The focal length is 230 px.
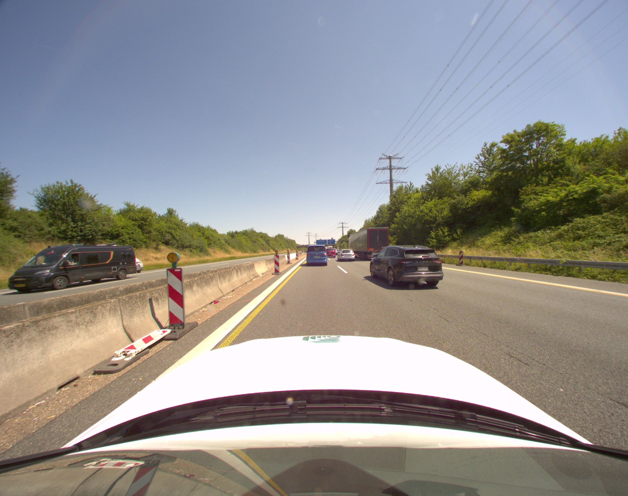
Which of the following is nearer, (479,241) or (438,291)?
(438,291)

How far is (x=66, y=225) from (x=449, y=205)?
4676 cm

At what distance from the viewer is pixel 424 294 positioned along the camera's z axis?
24.2 ft

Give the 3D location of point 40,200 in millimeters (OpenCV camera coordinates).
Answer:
(-31561, -5158, 26712)

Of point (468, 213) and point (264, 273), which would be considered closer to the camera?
point (264, 273)

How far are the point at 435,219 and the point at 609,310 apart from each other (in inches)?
1145

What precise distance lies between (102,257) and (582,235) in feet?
102

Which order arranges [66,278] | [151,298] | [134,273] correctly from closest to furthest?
[151,298]
[66,278]
[134,273]

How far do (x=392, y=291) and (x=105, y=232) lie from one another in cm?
3984

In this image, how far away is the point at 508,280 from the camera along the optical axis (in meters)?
10.2

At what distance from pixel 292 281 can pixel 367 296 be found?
4.49 metres

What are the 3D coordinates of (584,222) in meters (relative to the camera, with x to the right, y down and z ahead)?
(17.09, -1.54, 15.10)

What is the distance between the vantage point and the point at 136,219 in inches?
1503

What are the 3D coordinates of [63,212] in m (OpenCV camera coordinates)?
(-29.02, -3.85, 26.76)

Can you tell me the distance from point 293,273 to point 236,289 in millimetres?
5678

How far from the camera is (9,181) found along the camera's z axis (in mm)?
22332

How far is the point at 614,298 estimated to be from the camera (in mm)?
6460

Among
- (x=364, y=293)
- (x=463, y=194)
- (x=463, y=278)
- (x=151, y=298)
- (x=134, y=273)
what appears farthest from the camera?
(x=463, y=194)

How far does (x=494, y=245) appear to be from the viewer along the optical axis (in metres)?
20.8

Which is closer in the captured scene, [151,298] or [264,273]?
[151,298]

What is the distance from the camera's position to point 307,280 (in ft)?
36.6

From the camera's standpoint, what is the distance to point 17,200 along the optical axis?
22838mm

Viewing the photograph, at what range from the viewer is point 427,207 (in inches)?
1342
